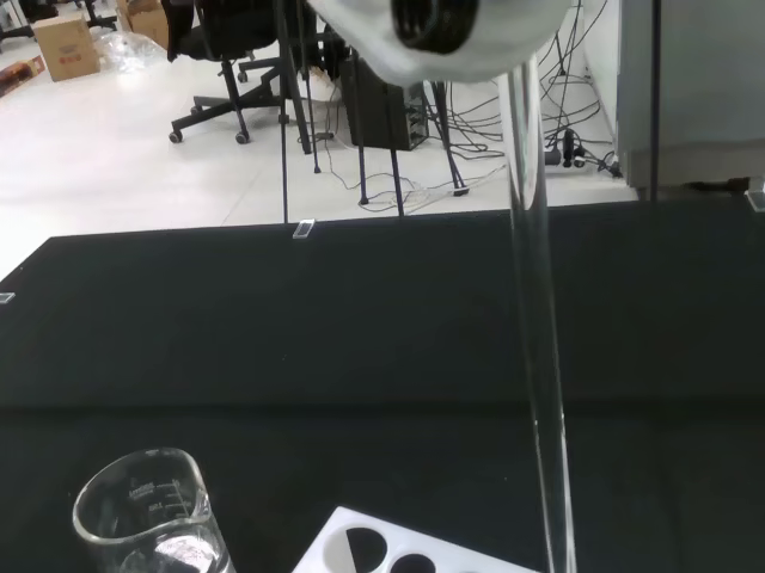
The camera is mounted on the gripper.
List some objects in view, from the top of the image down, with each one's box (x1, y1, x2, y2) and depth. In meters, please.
black office chair: [161, 0, 311, 154], 3.123 m
cardboard box: [32, 13, 100, 81], 4.705 m
clear plastic bag: [94, 31, 167, 73], 4.862 m
cardboard box: [0, 56, 45, 97], 4.838 m
black computer tower: [341, 60, 429, 150], 2.975 m
black tripod: [424, 82, 469, 197], 2.610 m
glass beaker: [73, 448, 234, 573], 0.440 m

